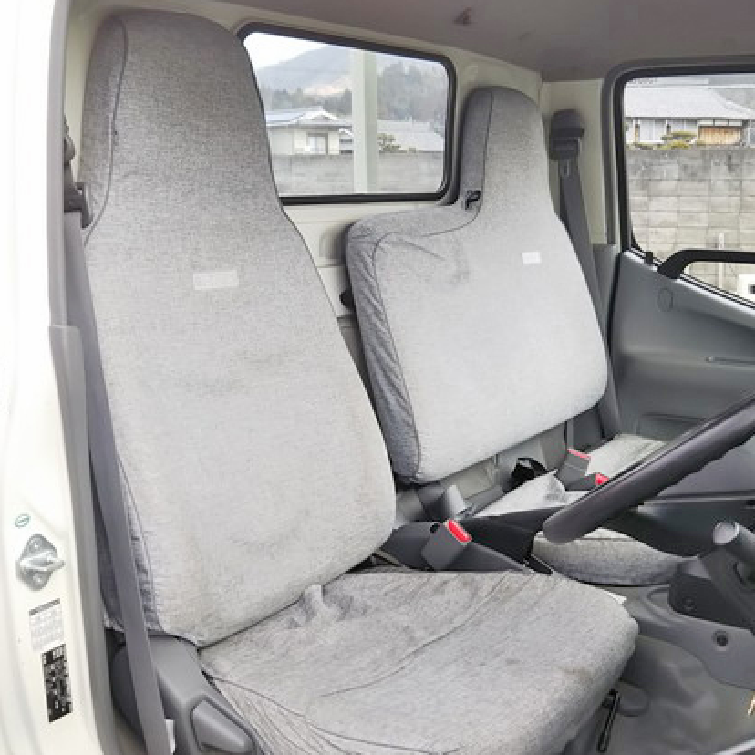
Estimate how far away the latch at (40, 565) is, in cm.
116.8
